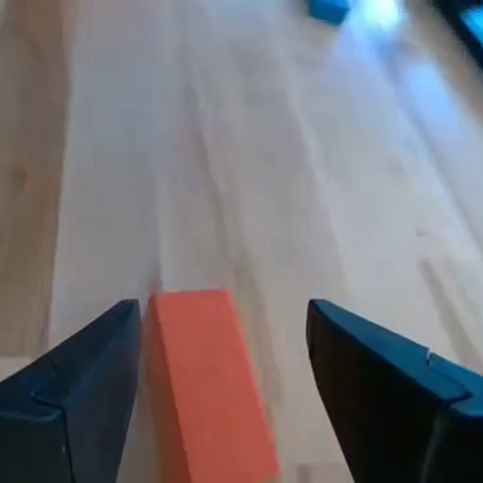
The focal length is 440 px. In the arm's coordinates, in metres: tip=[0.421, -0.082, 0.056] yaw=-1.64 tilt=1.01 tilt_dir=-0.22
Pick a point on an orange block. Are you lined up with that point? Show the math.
Orange block: at (216, 447)
Going straight down, the gripper lands at: (201, 359)
Offset right in the image ≈ 0.004 m
Offset up in the image ≈ -0.025 m
Image right, in the arm's axes = (cos(yaw), sin(yaw)) = (cos(-1.64), sin(-1.64)) = (-0.069, -0.998)
Image up, in the arm's axes = (-sin(yaw), cos(yaw)) = (0.998, -0.069)
Move = offset right × image right + offset up × image up = 0.004 × (-0.069, -0.998) + (-0.025) × (0.998, -0.069) = (-0.025, -0.002) m
Target = tip + move = (0.421, -0.082) + (-0.025, -0.002) = (0.396, -0.084) m
Distance to move = √((-0.025)² + (-0.002)²) = 0.025 m
Lined up (within 0.02 m)? 0.025 ≥ 0.02, so no
